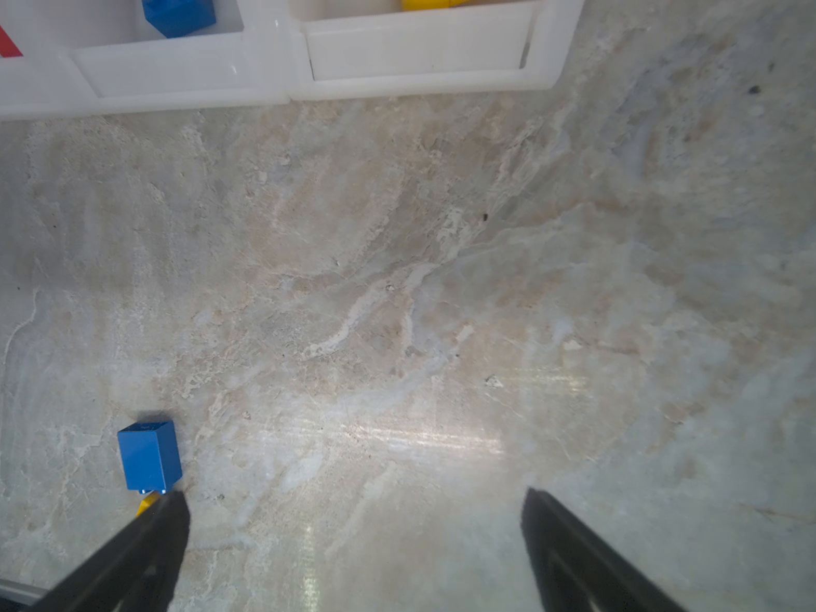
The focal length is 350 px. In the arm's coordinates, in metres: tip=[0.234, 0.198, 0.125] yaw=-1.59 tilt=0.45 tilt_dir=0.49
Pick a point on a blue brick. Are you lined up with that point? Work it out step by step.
Blue brick: pixel (148, 442)
Where the gripper would land: (399, 388)
Gap right in the picture ~ -0.161 m
Gap up in the picture ~ -0.038 m
Picture right, in the arm's axes = (cos(yaw), sin(yaw)) = (cos(-1.59), sin(-1.59)) = (-0.019, -1.000)
Picture up, in the arm's axes = (-sin(yaw), cos(yaw)) = (1.000, -0.019)
Move = gap right * picture right + gap up * picture up = -0.161 * (-0.019, -1.000) + (-0.038) * (1.000, -0.019) = (-0.035, 0.162) m
Goal = tip + move = (0.234, 0.198) + (-0.035, 0.162) = (0.199, 0.360) m
Length of the move = sqrt((-0.035)**2 + 0.162**2) = 0.166 m
Lined up (within 0.02 m)? 0.166 >= 0.02, so no
